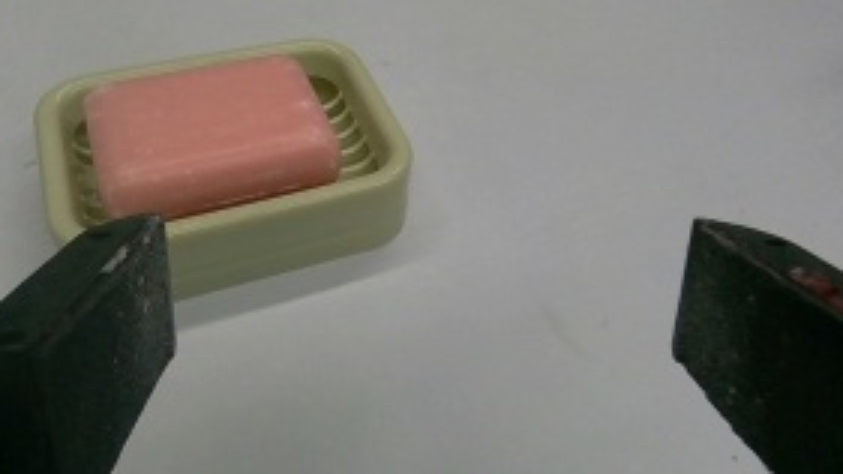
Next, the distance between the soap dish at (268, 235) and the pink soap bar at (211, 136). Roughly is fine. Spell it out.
four centimetres

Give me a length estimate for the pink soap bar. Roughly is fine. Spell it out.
seven centimetres

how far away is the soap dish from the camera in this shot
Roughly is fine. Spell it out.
twenty-one centimetres

